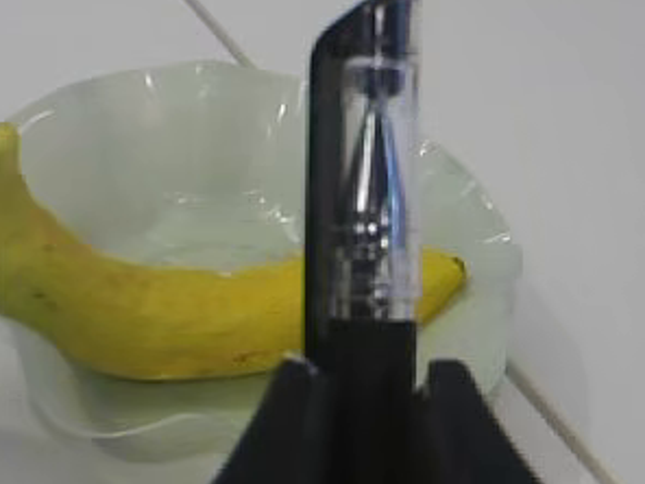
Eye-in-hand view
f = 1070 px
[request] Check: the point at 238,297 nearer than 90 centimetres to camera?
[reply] yes
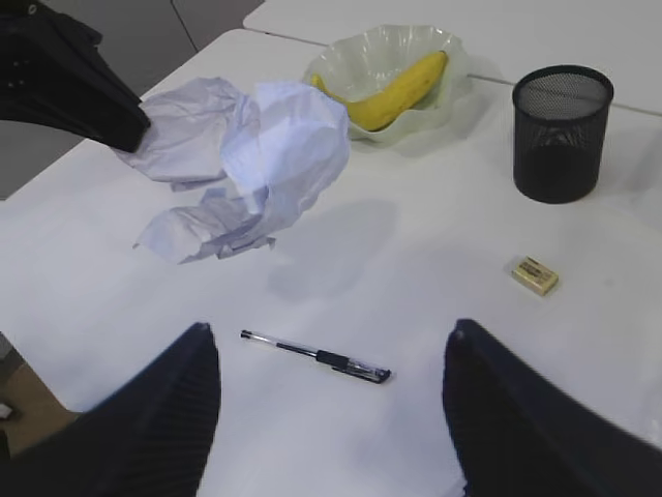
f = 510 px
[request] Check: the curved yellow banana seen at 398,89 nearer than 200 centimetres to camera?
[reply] yes
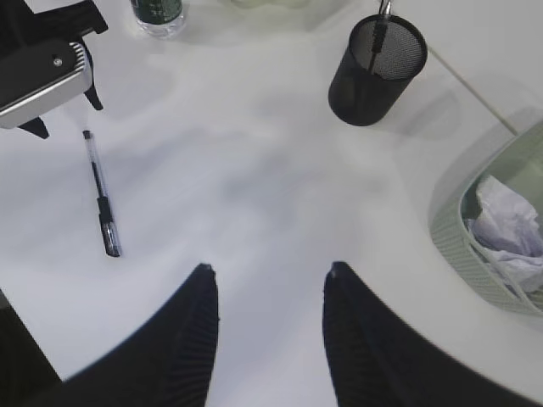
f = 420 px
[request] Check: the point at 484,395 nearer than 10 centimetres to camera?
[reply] yes
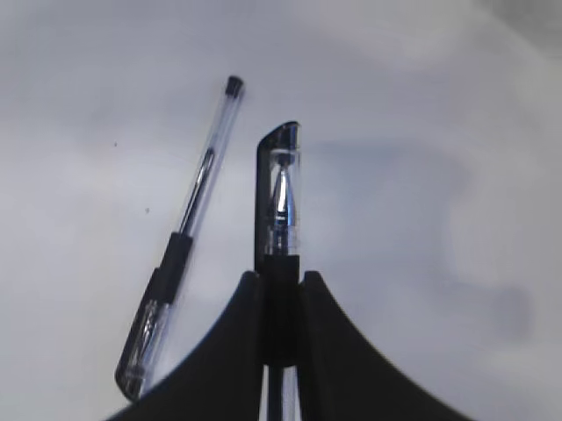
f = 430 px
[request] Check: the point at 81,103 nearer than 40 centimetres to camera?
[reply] yes
